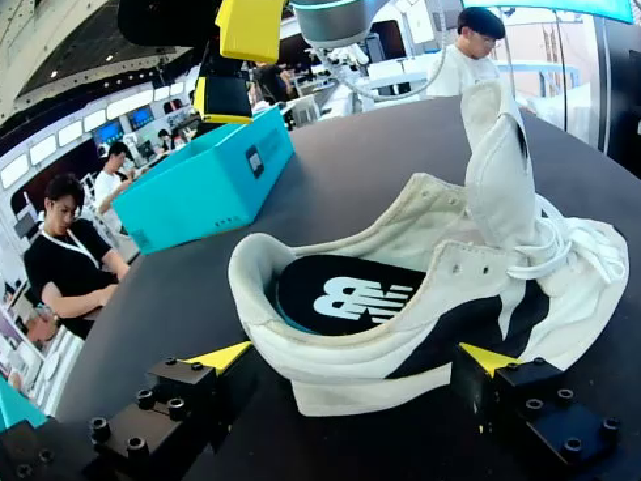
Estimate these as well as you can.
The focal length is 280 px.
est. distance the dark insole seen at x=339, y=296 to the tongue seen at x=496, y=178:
3.9 inches.
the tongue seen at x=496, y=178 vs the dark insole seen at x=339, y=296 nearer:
The tongue.
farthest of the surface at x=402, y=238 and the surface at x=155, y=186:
The surface at x=155, y=186.
